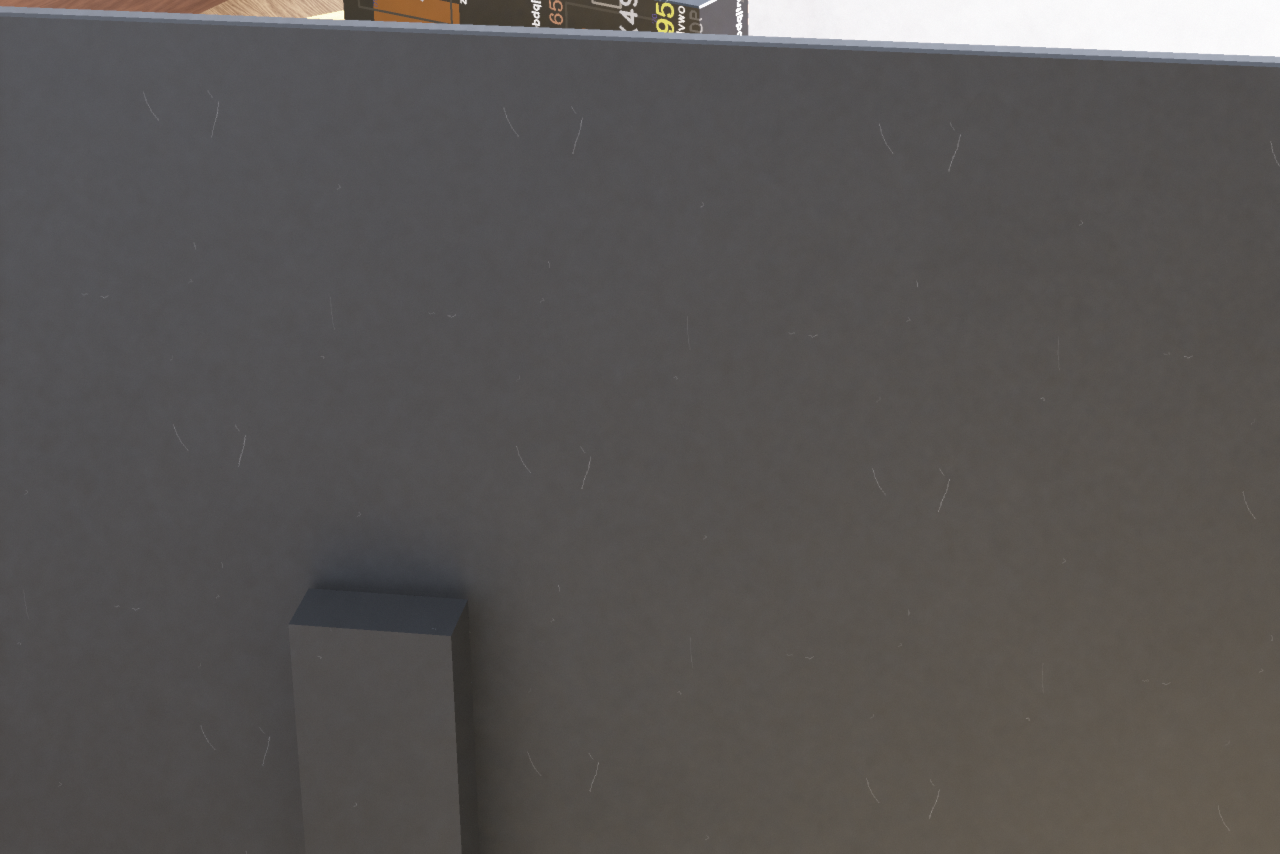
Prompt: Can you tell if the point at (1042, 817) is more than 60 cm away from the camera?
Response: yes

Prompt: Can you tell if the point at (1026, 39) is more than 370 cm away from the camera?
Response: yes

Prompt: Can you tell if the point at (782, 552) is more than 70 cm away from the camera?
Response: yes

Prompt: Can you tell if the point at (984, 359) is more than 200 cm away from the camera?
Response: no

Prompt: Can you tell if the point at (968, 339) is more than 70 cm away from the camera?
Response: yes

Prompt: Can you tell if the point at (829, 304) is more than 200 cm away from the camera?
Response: no

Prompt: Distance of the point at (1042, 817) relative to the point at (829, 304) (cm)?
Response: 19.7 cm

